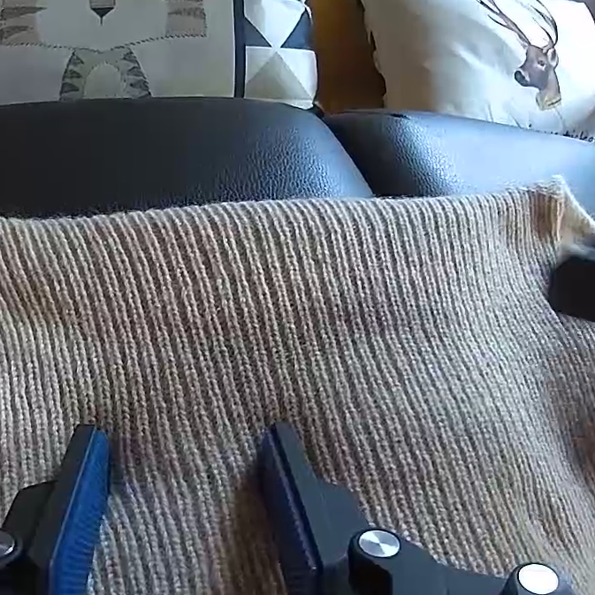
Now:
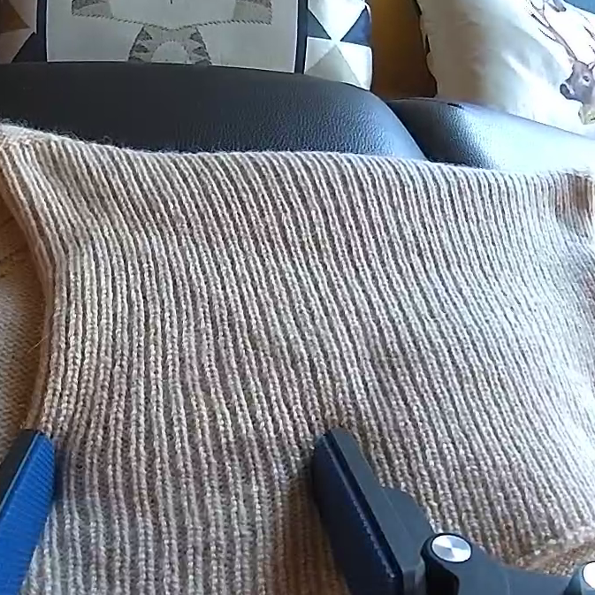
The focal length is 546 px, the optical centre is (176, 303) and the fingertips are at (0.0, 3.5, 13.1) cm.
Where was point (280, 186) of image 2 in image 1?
[182, 252]
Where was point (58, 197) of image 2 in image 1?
out of view
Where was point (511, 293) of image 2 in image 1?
[458, 356]
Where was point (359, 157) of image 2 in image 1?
[277, 203]
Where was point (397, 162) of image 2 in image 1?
[323, 203]
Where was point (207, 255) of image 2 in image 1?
[96, 350]
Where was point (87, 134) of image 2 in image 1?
out of view
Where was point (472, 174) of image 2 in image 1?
[414, 205]
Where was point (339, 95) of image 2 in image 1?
[272, 115]
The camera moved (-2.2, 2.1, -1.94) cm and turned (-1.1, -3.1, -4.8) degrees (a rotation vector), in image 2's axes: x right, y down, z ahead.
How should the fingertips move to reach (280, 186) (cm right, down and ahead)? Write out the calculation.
Match in image 1: (182, 252)
Lens distortion: small
Corrected for the turn = (182, 252) rotated by (1.1, 3.1, 4.8) degrees = (216, 243)
Parallax in x = 216 − 280 = -64 px
Pixels from centre = 216 − 176 = 40 px
Depth = (focal length × move right − pixels from centre × move ahead) ÷ parallax = (546 × (-2.2) − 40 × (-1.94)) ÷ (-64) = (-1201.2 − (-77.6)) ÷ (-64) = -1123.6 ÷ (-64) = 17.6 cm
Right of the camera ≈ 3.4 cm
Down from the camera ≈ -3.9 cm
Offset = (right, down, depth) − fingertips = (3.4, -3.9, 17.6) − (0.0, 3.5, 13.1) = (3.4, -7.4, 4.5) cm
Between the fingers? no
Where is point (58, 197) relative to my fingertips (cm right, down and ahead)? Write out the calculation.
Match in image 1: out of view, so can't triangulate
Depth ≈ 16.6 cm
Right of the camera = (x − centre x) × depth ÷ focal length = (58 − 176) × 16.6 ÷ 546 = -3.6 cm
Down from the camera = (y − centre y) × depth ÷ focal length = (197 − 303) × 16.6 ÷ 546 = -3.2 cm
Offset = (right, down, depth) − fingertips = (-3.6, -3.2, 16.6) − (0.0, 3.5, 13.1) = (-3.6, -6.7, 3.5) cm
Between the fingers? no
